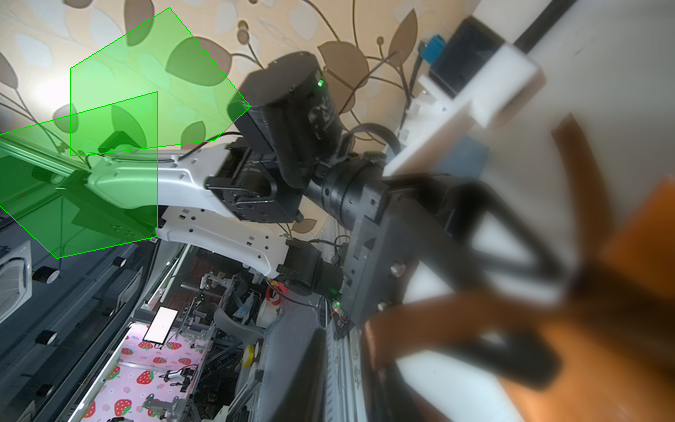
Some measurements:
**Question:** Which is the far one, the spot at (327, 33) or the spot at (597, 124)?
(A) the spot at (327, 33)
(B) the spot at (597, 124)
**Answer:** A

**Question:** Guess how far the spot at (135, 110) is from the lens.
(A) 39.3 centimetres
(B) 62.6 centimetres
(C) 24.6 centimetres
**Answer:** B

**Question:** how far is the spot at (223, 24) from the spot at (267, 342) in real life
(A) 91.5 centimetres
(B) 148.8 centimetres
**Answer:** A

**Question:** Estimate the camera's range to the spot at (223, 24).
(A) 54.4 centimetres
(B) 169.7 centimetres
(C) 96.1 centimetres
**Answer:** A

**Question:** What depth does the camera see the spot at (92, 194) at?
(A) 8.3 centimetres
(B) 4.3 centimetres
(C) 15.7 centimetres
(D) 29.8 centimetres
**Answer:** D

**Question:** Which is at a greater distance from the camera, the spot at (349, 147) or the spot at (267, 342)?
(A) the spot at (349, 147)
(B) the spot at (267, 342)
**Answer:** B

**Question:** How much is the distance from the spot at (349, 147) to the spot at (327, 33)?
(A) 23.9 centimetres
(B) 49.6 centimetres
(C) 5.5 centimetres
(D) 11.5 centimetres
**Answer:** B

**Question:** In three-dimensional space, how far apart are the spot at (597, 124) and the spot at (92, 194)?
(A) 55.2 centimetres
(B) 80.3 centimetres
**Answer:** A

